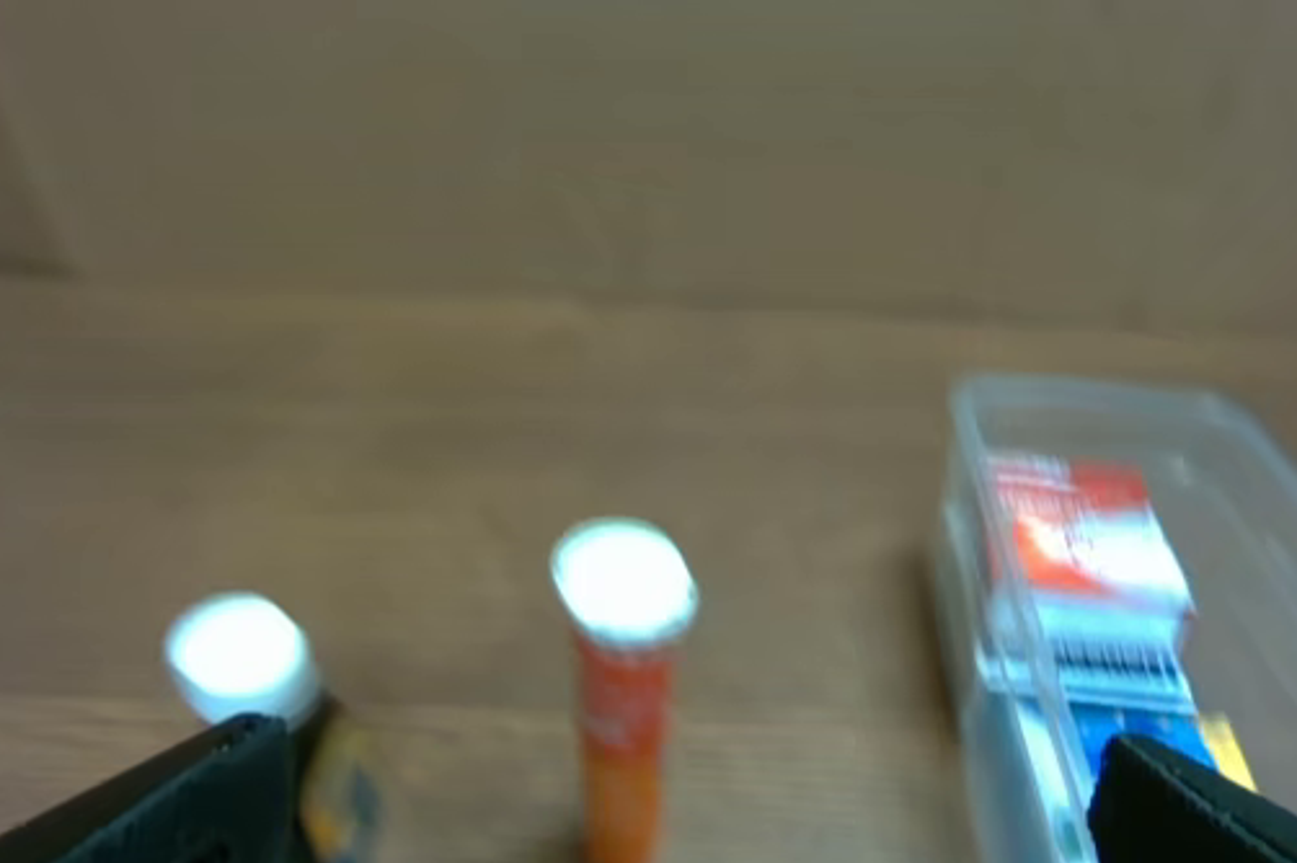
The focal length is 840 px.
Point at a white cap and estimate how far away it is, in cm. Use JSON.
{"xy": [236, 647], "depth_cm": 22.4}
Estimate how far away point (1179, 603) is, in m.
0.31
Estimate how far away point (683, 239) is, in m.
0.62
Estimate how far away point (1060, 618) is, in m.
0.32
